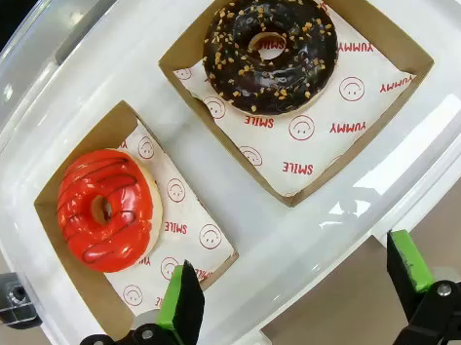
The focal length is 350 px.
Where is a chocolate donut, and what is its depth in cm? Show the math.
Position in the image: (276, 85)
Opposite edges: (204, 50), (336, 50)
Apparent size = 336 - 204 = 132 px
True size ≈ 8.6 cm
Distance from the camera = focal length · true size / apparent size = 350 · 8.6 / 132 = 22.8 cm
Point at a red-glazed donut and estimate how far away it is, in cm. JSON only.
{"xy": [113, 246], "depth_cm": 23.1}
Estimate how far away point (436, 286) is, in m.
0.086
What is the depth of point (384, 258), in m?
0.225
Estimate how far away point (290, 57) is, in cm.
21.6
